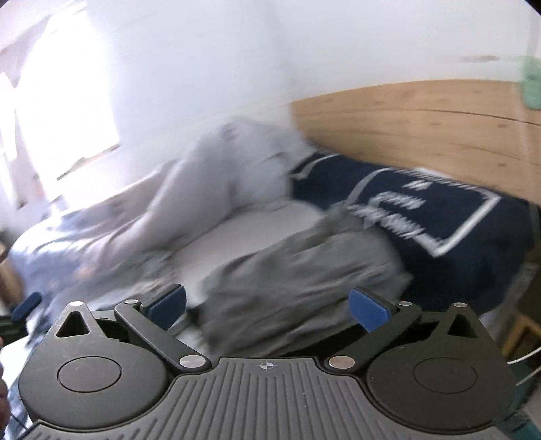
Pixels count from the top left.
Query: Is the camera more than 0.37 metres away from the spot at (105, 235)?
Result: Yes
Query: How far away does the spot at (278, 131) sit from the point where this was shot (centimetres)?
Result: 108.7 centimetres
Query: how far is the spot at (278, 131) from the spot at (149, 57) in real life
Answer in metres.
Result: 0.911 metres
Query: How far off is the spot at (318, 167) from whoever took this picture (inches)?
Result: 39.0 inches
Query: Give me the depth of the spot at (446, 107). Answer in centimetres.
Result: 51.9 centimetres
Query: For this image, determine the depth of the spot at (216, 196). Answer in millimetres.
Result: 979 millimetres
